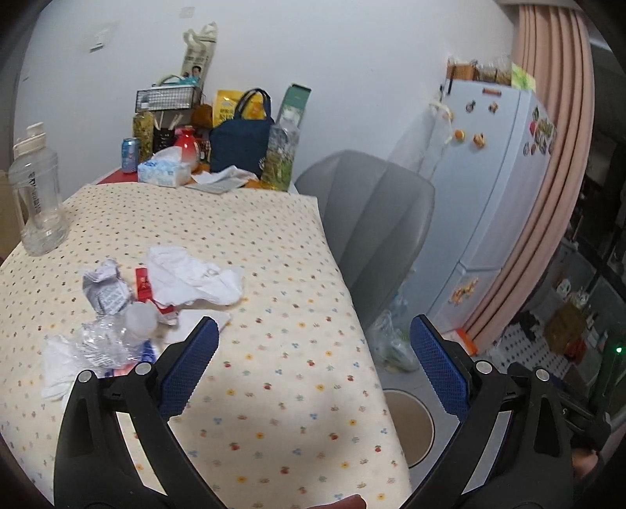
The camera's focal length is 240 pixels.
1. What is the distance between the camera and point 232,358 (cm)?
22.5 cm.
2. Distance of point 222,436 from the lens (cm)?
15.1 cm.
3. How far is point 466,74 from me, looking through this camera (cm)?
77.3 cm.
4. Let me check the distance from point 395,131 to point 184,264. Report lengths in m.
1.159 m.
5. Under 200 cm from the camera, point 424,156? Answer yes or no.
Yes.
